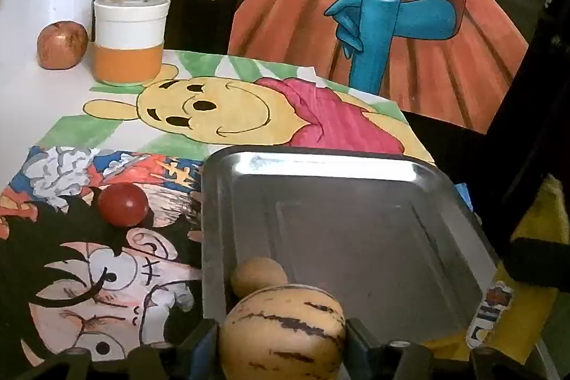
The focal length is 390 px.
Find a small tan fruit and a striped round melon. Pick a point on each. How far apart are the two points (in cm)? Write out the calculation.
Small tan fruit: at (256, 273), depth ~ 19.8 cm
Striped round melon: at (280, 342), depth ~ 12.6 cm
Difference in the image plane ~ 2.0 cm
Depth difference = 19.8 - 12.6 = 7.2 cm
Straight-line distance = sqrt(difference in the image plane**2 + depth difference**2) = sqrt(2.0**2 + 7.2**2) = 7.5 cm
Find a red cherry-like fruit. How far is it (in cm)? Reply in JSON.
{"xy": [122, 204], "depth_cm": 22.2}
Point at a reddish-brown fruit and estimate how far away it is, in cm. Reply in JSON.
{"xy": [60, 45], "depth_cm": 36.5}
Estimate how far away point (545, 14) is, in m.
0.586
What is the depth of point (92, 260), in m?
0.207
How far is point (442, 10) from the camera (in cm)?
61.0
